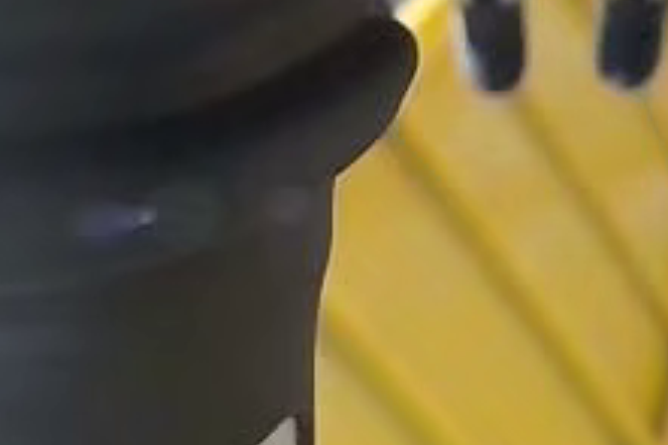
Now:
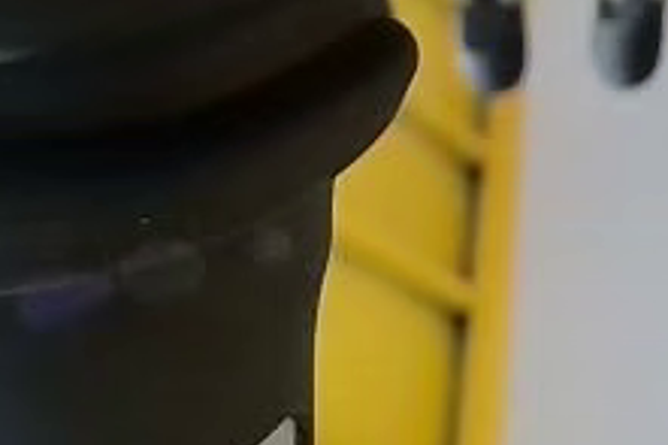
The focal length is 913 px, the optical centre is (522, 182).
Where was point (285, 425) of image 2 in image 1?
on the gripper
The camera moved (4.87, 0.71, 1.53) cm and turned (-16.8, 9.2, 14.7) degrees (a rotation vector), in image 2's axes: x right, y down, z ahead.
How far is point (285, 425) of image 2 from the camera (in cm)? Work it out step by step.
Match in image 1: it moves with the camera, so can't triangulate
Estimated depth ≈ 8.5 cm
